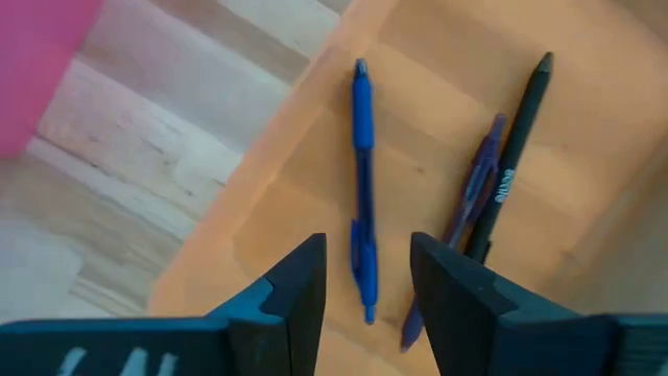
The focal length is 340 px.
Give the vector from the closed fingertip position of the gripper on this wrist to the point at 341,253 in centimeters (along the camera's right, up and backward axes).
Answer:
(-1.0, -1.8, -8.5)

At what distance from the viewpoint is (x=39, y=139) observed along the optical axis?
179 mm

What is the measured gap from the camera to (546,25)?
18.1 cm

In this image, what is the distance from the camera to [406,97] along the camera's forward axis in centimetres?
18.3

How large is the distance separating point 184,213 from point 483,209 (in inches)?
6.55

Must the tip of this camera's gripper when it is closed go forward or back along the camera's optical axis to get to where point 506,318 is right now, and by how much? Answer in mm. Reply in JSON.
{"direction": "back", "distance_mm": 51}

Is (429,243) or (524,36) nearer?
(429,243)

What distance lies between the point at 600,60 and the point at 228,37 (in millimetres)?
202

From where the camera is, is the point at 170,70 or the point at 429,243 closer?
the point at 429,243

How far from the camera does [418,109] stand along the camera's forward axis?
18.4cm

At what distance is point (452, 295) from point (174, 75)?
0.568 feet

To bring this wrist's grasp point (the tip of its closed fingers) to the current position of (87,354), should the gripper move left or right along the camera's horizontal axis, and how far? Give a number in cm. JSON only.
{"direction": "left", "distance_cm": 3.8}

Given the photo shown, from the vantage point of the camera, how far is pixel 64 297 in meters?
0.191

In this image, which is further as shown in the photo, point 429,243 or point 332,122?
point 332,122

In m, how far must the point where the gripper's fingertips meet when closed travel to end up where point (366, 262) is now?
0.082

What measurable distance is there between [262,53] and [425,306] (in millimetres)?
148

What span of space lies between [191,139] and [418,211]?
0.131 m

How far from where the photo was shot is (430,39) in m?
0.179

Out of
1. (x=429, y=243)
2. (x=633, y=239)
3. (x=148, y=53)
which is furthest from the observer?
(x=633, y=239)

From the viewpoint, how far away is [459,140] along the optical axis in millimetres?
187

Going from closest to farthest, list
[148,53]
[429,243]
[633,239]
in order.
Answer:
[429,243] < [148,53] < [633,239]

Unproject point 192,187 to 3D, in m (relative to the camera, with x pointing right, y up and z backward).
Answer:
(-0.082, 0.001, -0.186)

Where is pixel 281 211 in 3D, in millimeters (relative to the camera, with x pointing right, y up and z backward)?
(-34, -13, -190)

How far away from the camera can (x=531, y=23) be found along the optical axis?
180 mm

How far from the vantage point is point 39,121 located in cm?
17.8

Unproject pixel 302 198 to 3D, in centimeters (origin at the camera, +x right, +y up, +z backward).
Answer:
(-2.2, -0.6, -18.9)
